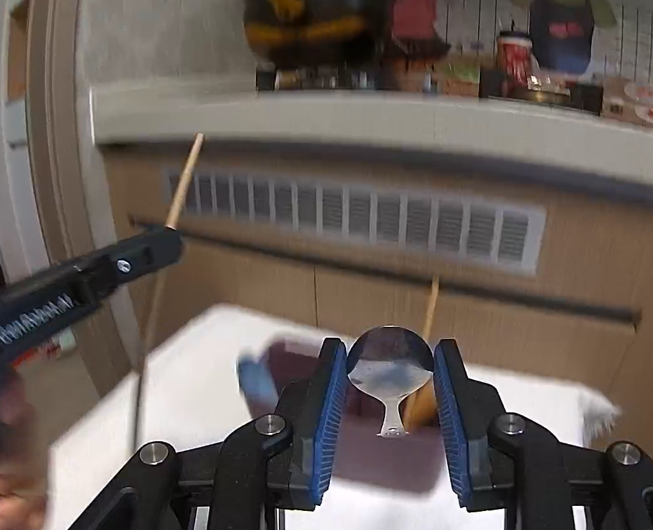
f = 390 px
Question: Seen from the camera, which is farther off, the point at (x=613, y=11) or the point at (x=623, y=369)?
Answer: the point at (x=613, y=11)

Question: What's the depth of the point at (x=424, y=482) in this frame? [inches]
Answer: ~12.1 inches

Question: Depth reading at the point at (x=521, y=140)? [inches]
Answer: ~13.3 inches

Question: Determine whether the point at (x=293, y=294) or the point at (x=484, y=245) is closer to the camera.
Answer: the point at (x=484, y=245)

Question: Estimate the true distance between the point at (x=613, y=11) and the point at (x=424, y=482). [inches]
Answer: ~40.0 inches

